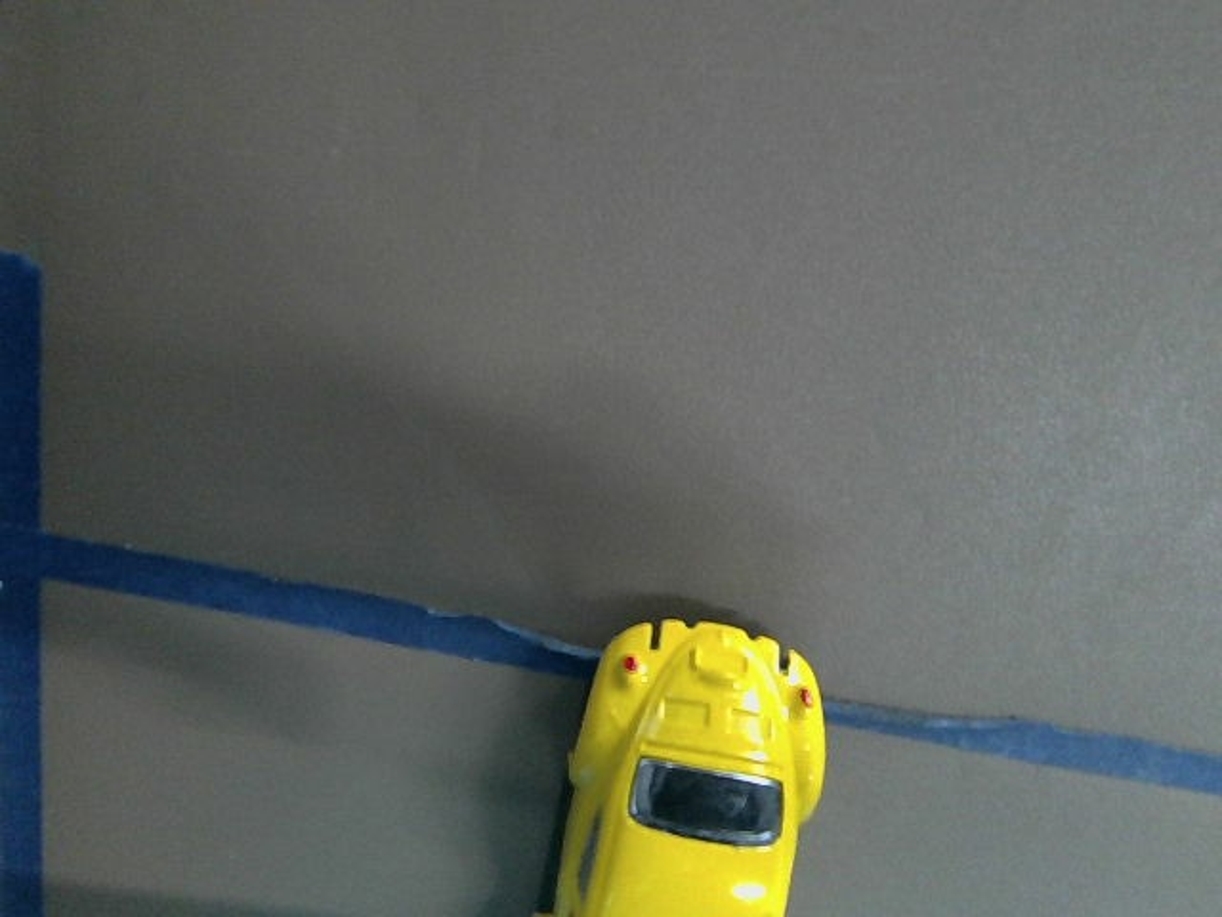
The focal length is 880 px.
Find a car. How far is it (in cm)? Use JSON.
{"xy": [697, 763], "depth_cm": 15.1}
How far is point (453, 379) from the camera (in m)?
0.17
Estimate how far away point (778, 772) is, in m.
0.15
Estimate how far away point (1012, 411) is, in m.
0.16
